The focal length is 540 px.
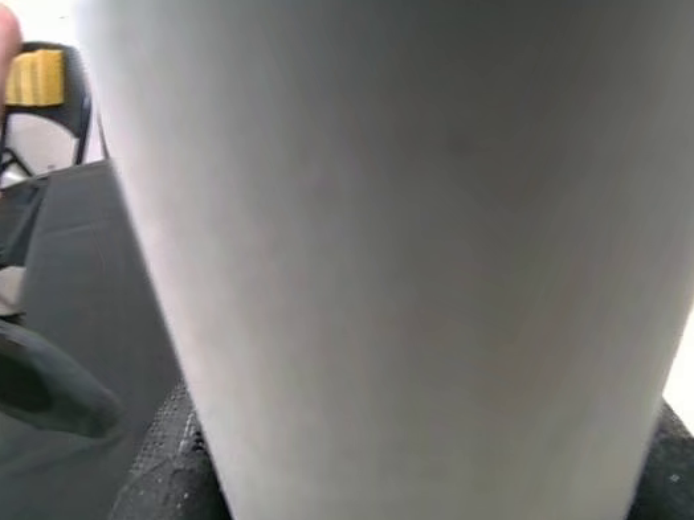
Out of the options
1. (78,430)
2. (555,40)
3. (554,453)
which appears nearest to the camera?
(555,40)

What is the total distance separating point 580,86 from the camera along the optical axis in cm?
3.6

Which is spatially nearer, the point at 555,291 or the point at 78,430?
the point at 555,291

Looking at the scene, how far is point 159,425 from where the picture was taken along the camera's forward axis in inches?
2.74

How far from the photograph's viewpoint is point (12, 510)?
0.935ft

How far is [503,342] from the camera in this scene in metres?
0.046

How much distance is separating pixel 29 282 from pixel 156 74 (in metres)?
0.481

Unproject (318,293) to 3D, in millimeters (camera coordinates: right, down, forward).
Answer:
(-2, 3, 45)

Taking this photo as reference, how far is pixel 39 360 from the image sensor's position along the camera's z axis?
160mm

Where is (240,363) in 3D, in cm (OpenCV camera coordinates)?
(-1.0, 1.0, 5.2)

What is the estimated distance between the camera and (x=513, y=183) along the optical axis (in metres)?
0.039

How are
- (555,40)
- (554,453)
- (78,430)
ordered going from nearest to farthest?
(555,40) → (554,453) → (78,430)

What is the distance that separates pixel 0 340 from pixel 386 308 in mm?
158

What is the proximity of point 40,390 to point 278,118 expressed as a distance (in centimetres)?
15.9

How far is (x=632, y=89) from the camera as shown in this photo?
0.120 ft

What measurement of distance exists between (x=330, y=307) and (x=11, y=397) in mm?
160

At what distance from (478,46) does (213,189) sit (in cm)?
2.2

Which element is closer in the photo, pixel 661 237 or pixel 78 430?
pixel 661 237

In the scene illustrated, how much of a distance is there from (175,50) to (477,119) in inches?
0.85

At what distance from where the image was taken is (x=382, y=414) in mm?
50

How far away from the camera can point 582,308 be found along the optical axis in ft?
0.149

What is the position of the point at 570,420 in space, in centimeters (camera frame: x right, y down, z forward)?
(2.1, 1.5, 5.3)
